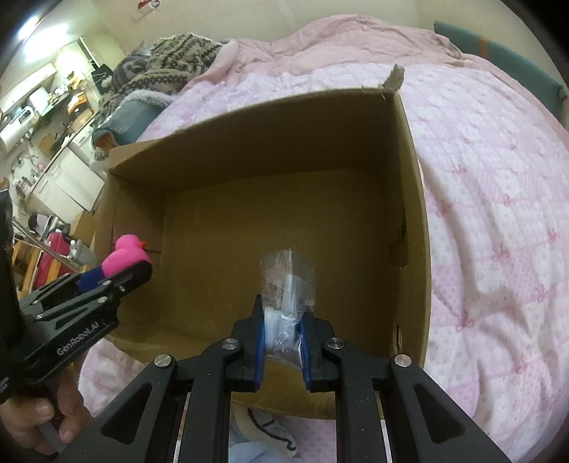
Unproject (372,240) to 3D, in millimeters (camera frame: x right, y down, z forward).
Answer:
(81, -6, 184)

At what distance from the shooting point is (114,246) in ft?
0.640

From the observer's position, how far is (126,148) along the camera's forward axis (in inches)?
7.95

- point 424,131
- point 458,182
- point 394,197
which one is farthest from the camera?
point 424,131

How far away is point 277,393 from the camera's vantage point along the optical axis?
0.114 m

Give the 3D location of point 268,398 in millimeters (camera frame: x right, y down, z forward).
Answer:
(-9, 90, 108)

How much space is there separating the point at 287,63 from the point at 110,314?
1.050 meters

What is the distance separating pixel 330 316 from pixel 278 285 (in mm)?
97

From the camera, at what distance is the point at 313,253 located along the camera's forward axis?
200 mm

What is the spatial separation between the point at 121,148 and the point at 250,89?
1.694 ft

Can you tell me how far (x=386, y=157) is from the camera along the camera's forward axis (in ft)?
0.489

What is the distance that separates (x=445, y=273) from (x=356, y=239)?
109 mm

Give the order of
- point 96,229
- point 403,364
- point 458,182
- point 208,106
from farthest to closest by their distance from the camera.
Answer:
point 208,106
point 458,182
point 96,229
point 403,364

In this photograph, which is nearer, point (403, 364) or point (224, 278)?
point (403, 364)

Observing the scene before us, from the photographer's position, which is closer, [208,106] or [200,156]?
[200,156]

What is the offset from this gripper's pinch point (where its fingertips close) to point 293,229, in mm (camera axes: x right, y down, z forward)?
(9, -54, 80)

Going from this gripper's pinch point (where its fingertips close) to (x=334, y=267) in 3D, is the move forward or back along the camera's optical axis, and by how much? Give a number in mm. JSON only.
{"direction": "forward", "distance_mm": 63}

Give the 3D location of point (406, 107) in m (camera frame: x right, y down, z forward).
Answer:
(0.240, -0.269, 0.309)

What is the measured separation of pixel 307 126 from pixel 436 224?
0.182 metres

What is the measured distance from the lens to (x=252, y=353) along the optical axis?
75mm

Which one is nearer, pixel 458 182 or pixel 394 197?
pixel 394 197

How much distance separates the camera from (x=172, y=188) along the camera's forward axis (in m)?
0.250

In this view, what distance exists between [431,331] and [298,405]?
14.1 centimetres

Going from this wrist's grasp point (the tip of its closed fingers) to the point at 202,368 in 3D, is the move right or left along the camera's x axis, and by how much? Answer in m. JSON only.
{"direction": "left", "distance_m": 0.028}

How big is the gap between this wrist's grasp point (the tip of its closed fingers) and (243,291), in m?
0.096

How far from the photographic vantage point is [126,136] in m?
0.397

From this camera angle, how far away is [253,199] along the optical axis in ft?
0.747
